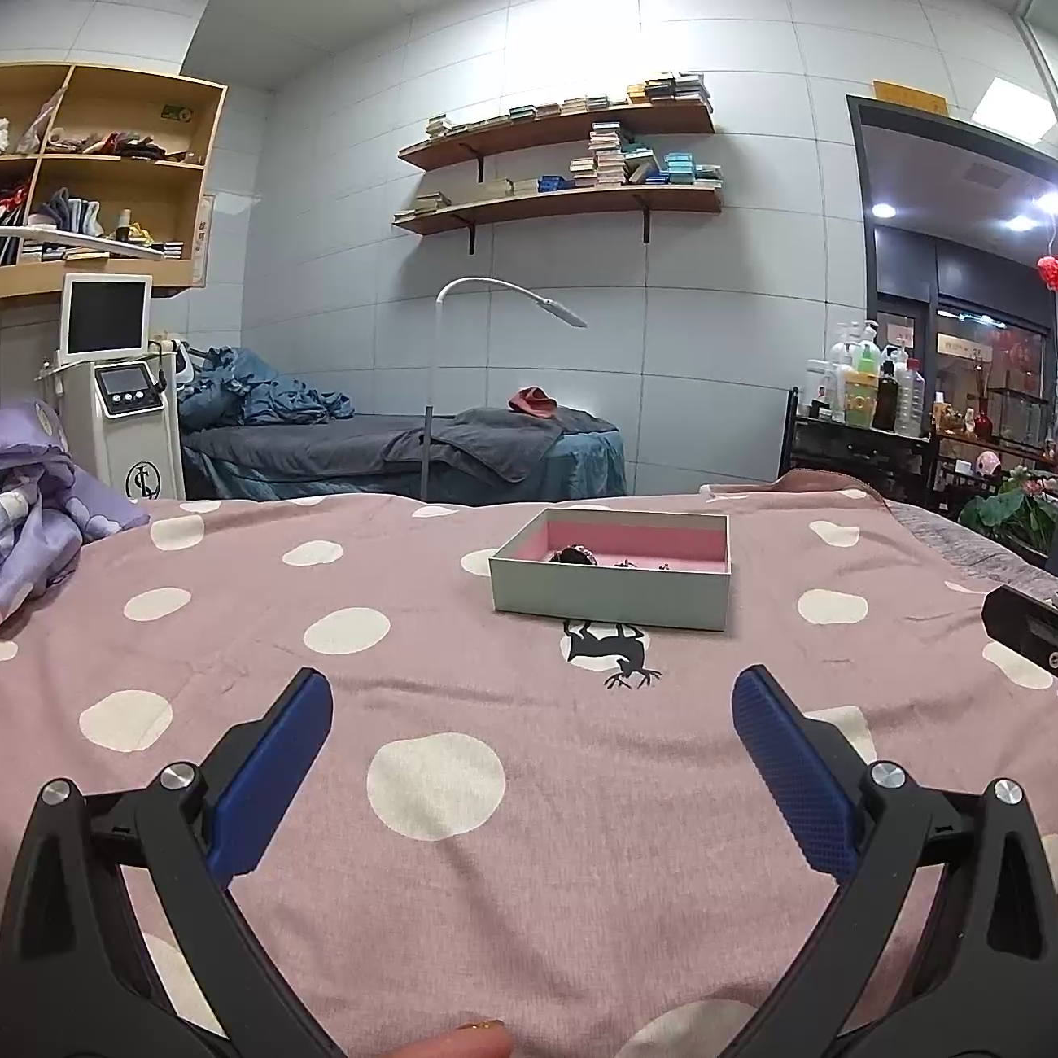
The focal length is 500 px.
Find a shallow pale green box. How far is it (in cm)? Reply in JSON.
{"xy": [609, 599], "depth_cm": 39.3}
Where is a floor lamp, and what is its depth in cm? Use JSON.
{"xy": [427, 455], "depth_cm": 102.4}
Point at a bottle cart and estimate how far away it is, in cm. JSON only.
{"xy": [866, 432], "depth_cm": 89.4}
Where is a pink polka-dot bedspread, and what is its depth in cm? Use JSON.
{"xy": [449, 880], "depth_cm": 16.8}
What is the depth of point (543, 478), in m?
1.135
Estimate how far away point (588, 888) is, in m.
0.163
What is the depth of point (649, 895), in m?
0.157
